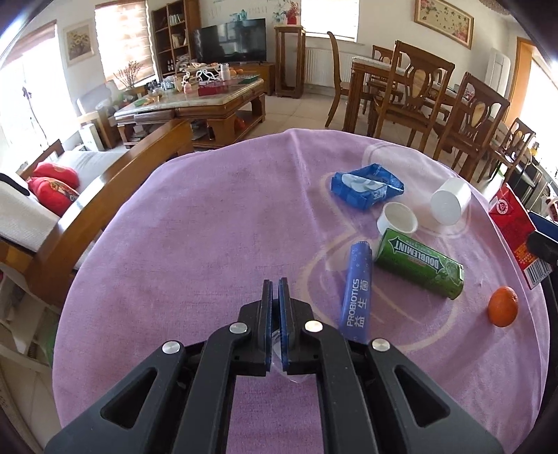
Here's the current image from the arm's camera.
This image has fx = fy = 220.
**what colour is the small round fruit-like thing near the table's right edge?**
orange

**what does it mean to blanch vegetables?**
boil briefly, then chill in ice water

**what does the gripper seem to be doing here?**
It looks like a second gripper at the right is picking up or moving a red packet over the table.

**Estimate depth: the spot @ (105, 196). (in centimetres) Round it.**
48 centimetres

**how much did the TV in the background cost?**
Can't tell the TV's price from a photo.

